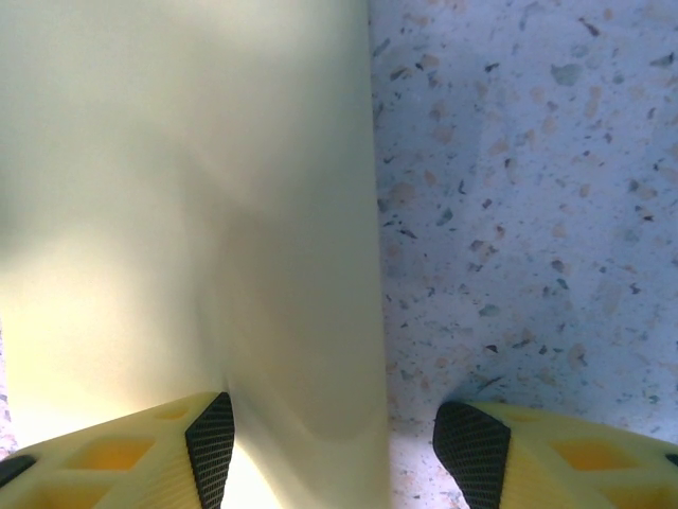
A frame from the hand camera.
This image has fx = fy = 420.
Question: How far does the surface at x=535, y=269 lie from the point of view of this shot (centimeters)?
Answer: Maybe 7.7 cm.

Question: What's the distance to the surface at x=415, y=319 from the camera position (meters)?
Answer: Roughly 0.083 m from the viewpoint.

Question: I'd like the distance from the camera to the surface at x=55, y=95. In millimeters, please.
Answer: Roughly 77 mm.

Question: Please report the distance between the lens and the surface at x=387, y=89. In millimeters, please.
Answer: Roughly 71 mm.

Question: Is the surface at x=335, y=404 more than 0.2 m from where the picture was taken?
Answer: No

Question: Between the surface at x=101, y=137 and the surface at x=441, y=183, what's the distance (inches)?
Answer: Best guess: 2.6 in.

